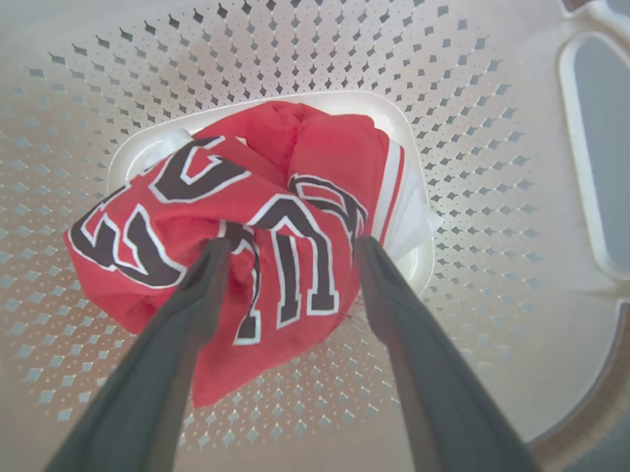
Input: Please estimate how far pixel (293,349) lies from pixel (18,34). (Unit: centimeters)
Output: It comes to 18.6 centimeters.
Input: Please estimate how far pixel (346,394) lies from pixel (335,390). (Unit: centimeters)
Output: It comes to 0.8 centimeters.
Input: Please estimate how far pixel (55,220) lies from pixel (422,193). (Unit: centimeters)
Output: It comes to 25.3 centimeters.
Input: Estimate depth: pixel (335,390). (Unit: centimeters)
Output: 20.3 centimeters, roughly.
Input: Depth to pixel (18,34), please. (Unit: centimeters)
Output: I'd say 13.3 centimeters.
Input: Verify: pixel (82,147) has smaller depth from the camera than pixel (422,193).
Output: Yes.
